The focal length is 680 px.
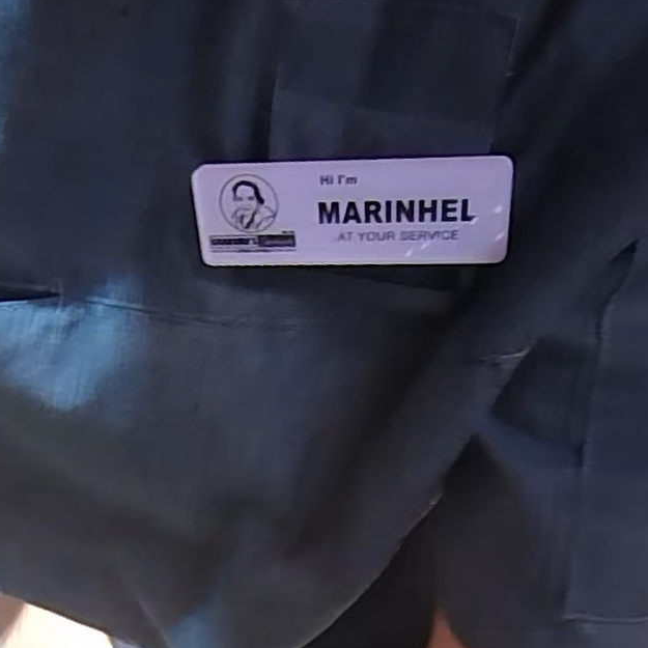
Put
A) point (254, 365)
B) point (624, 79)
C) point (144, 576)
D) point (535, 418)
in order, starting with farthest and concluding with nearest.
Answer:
point (144, 576), point (254, 365), point (535, 418), point (624, 79)

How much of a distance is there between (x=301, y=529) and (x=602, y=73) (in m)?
0.15

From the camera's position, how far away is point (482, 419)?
17.2 centimetres

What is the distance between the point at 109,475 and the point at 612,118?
177 millimetres

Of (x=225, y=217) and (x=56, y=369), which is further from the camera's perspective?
(x=56, y=369)

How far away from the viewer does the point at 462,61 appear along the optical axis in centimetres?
14.9

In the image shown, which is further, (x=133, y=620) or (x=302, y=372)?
(x=133, y=620)

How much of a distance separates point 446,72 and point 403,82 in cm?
1.0

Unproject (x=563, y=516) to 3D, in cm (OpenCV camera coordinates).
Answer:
(5.7, 4.6, 16.2)

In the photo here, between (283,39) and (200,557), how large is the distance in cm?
16.8

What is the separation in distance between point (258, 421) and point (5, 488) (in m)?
0.13

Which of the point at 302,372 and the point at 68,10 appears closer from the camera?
the point at 68,10

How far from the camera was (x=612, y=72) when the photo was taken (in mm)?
144

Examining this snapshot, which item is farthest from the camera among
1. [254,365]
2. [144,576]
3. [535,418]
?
[144,576]

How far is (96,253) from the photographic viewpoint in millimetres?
187

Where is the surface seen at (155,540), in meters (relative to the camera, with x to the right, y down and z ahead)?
(-0.060, 0.077, 0.241)

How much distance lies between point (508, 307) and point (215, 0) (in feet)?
0.32

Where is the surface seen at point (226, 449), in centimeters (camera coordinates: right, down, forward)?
(-2.8, 3.7, 19.9)

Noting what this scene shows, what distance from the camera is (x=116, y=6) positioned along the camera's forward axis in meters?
0.15

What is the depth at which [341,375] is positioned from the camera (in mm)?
192

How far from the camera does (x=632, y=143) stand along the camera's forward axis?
0.14 m

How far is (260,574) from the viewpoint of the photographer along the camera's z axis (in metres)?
0.22

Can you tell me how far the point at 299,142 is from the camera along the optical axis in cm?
16.7
